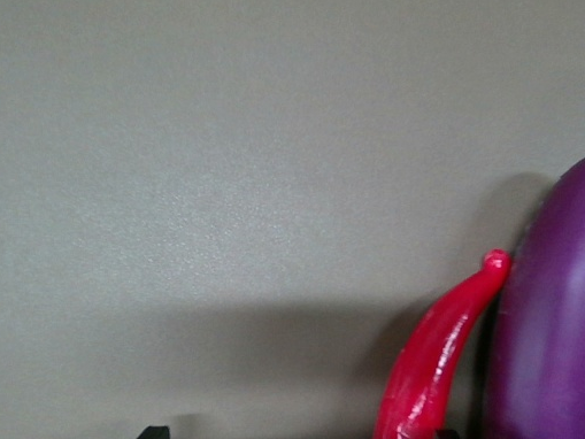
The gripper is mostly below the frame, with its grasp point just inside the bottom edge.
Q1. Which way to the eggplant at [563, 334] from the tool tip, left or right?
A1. Right

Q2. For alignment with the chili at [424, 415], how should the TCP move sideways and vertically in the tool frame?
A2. Right by 4.2 cm; up by 1.5 cm

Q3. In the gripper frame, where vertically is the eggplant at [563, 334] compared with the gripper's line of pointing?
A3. Up by 4.3 cm

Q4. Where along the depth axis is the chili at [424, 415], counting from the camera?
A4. 14.9 cm

